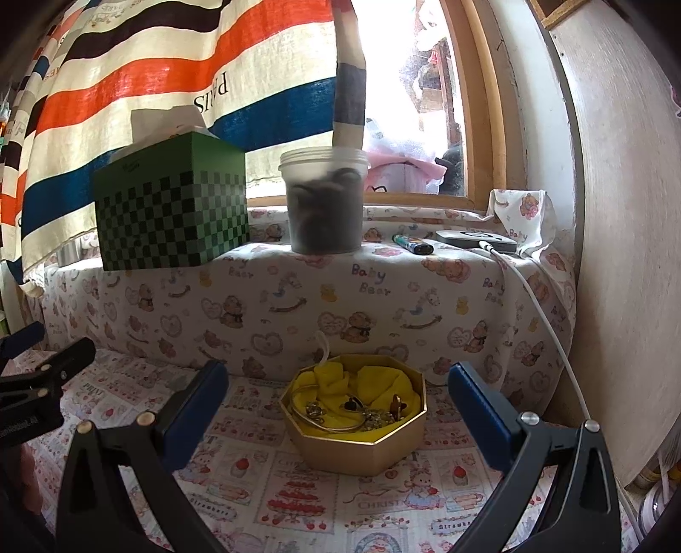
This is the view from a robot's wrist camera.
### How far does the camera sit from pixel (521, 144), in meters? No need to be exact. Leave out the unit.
0.28

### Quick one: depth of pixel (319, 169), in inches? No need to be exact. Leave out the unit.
9

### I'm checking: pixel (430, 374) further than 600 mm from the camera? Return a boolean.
false

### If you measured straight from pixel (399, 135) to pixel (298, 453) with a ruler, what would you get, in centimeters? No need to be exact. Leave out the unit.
46

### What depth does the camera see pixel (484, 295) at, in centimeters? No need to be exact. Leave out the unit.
24

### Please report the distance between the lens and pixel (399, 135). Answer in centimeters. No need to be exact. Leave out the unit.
38

